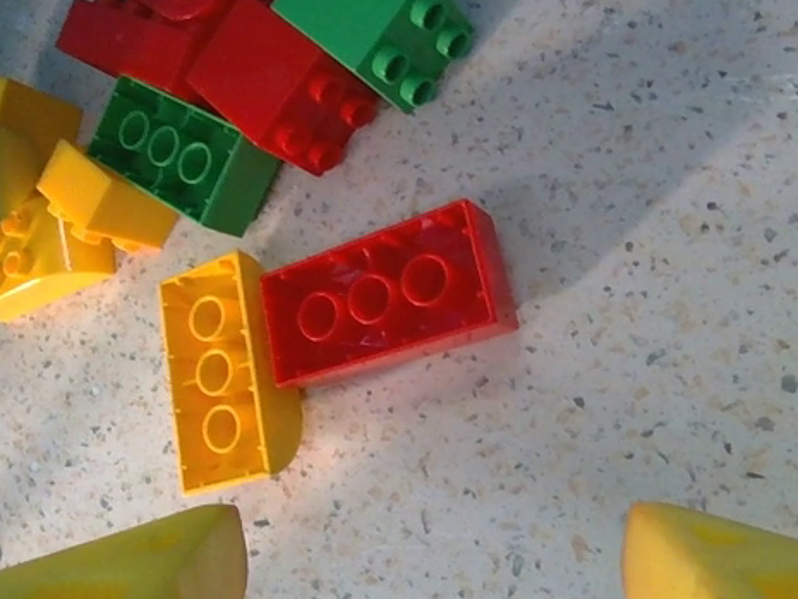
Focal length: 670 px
Question: From the camera's view, a person staring at the yellow brick at (90, 196) hears 'look at the yellow lego at (239, 424)'. Which way do they turn, right or left?
Answer: right

Question: Which side of the yellow brick at (90, 196) would you tap to send it away from the middle of the picture, left or right?
Answer: right

Question: If motion from the red lego at (417, 287)'s position to the yellow lego at (239, 424)'s position continued one more equal step, would it end up to the left or right of the yellow lego at (239, 424)?
Answer: left

